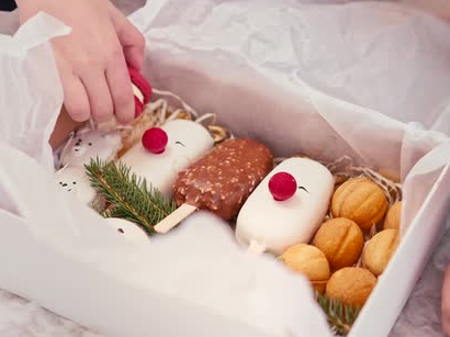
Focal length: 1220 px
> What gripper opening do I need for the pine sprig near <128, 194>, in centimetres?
3.4 cm
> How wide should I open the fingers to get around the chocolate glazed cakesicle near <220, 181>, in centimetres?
4.7 cm
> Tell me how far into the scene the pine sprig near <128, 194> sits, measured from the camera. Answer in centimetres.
87.6 cm
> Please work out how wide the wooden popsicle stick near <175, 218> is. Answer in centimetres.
0.9 cm
